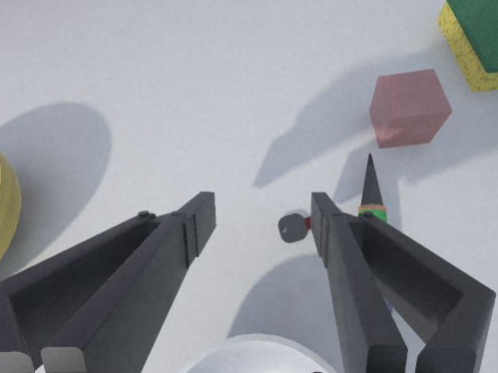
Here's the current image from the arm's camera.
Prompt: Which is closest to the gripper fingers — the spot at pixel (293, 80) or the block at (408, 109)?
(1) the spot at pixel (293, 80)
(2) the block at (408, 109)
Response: 2

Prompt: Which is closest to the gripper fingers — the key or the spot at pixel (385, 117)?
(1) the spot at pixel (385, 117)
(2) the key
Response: 2

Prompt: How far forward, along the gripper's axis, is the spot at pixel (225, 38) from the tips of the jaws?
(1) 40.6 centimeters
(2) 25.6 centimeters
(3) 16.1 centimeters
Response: 3

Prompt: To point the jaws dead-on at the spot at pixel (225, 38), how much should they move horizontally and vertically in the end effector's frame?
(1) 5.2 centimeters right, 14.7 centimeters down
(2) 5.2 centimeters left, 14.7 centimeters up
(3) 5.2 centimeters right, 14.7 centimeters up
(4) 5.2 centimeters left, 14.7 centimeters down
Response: 2

